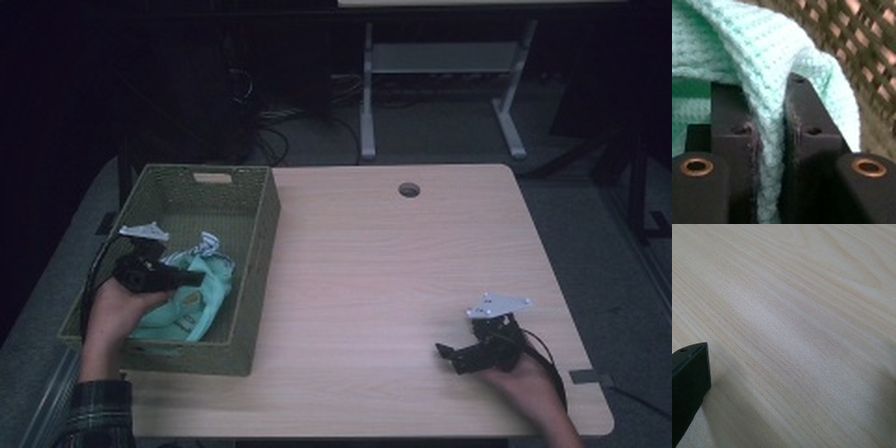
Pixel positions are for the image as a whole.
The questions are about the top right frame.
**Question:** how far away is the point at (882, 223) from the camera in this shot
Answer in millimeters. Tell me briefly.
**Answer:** Maybe 61 millimeters.

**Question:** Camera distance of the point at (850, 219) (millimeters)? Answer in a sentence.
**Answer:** The point at (850, 219) sits about 68 millimeters away.

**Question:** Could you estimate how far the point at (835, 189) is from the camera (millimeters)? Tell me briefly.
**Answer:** Approximately 74 millimeters.

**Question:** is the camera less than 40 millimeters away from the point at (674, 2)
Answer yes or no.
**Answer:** no

